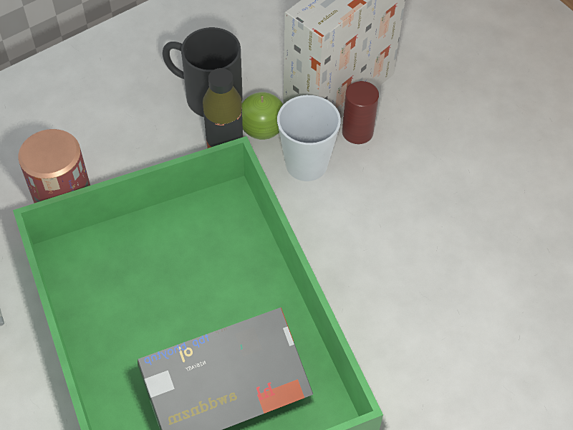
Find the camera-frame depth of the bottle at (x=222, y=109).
I'd say 47 inches.
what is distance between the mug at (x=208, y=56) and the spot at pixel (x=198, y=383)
I'd say 20 inches.
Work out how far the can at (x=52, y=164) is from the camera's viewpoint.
About 45 inches.
